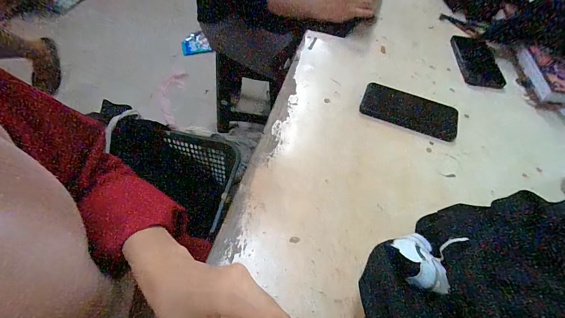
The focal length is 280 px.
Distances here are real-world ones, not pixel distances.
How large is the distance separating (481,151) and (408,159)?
5.19 inches

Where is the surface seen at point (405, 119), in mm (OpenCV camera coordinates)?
(213, -67, 476)

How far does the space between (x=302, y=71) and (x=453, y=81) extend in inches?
11.69

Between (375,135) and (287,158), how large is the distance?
15.9 cm

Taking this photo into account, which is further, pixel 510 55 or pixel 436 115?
pixel 510 55

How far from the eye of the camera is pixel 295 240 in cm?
35.7

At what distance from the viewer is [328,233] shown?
1.209 feet

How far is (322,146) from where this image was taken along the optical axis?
44.8 cm

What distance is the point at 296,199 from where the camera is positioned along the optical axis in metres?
0.39

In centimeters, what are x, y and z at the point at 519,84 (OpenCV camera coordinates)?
(48.2, -15.2, 56.1)

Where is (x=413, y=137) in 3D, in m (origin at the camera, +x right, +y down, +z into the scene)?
(0.220, -0.036, 0.465)

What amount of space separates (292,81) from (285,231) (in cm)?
28.8

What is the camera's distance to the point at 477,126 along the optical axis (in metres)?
0.49

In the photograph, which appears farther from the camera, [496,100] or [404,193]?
[496,100]

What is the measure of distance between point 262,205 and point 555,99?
1.874ft

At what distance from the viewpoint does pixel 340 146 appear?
453 mm

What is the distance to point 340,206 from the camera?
39.4cm

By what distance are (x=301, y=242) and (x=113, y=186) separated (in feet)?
0.79

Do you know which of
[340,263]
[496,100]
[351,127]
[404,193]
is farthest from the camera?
[496,100]

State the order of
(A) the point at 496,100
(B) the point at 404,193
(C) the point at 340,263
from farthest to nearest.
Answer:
(A) the point at 496,100 > (B) the point at 404,193 > (C) the point at 340,263

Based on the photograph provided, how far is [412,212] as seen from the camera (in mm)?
386

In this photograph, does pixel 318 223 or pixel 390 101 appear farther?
pixel 390 101

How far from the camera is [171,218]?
355 mm
